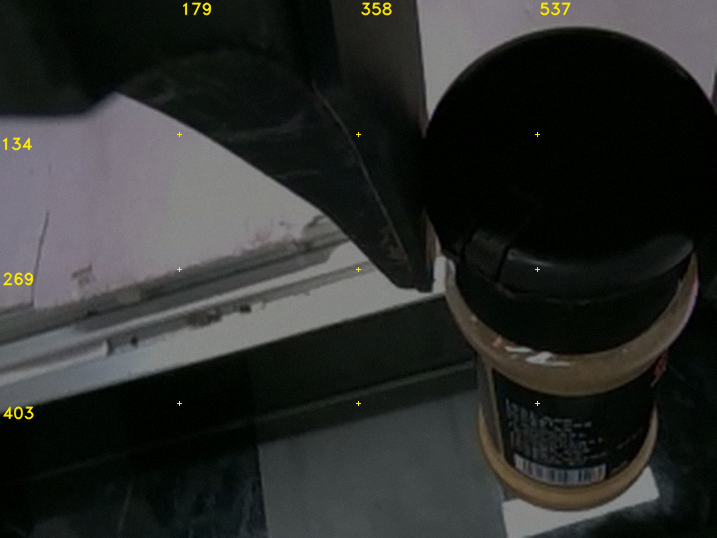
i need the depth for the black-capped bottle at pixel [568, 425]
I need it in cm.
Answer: 17.0 centimeters.
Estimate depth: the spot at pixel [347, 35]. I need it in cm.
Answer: 7.6 centimeters.
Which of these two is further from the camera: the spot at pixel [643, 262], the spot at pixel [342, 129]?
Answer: The spot at pixel [643, 262].
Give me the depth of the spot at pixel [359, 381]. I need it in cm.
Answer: 32.9 centimeters.
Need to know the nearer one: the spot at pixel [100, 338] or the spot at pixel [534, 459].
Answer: The spot at pixel [534, 459].
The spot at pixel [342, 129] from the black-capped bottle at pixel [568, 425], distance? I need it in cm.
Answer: 10.1 centimeters.
